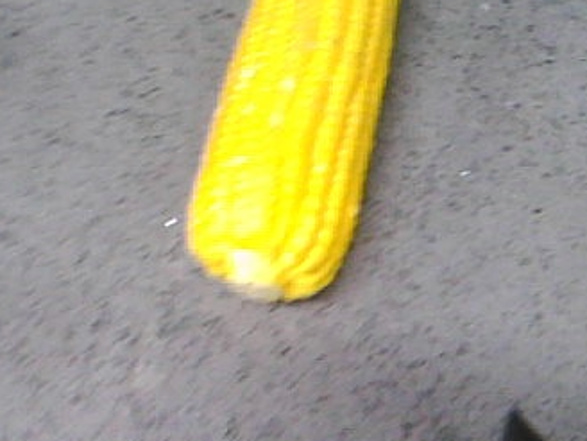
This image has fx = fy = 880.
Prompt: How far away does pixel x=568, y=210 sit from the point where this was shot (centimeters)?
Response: 31.4

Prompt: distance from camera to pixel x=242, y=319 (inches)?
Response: 11.5

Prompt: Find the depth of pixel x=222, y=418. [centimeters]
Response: 27.8

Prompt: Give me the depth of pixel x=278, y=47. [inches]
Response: 11.1

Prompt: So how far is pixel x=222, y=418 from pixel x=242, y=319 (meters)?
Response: 0.034

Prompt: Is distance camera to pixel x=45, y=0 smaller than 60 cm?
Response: yes

